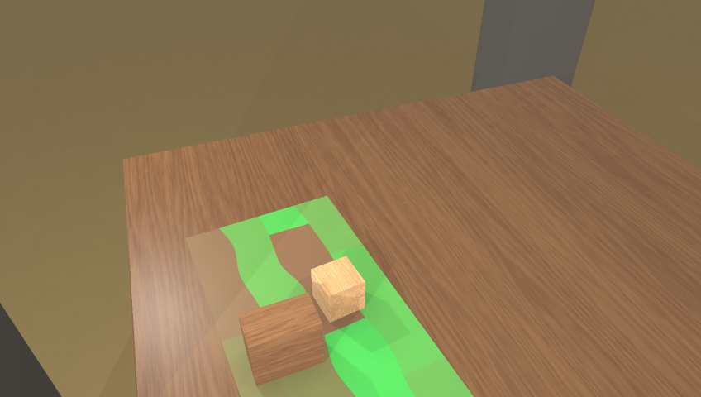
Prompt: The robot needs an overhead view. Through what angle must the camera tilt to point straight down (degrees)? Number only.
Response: 51

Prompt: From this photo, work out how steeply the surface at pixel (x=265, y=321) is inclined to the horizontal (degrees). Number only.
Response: 0

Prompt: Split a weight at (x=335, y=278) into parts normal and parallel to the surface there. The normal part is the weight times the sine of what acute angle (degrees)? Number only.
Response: 90

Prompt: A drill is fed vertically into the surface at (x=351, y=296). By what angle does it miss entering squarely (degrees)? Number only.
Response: 90

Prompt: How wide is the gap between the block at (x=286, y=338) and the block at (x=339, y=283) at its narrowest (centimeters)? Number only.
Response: 2.3

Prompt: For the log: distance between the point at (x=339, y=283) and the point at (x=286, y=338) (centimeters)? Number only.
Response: 9.8

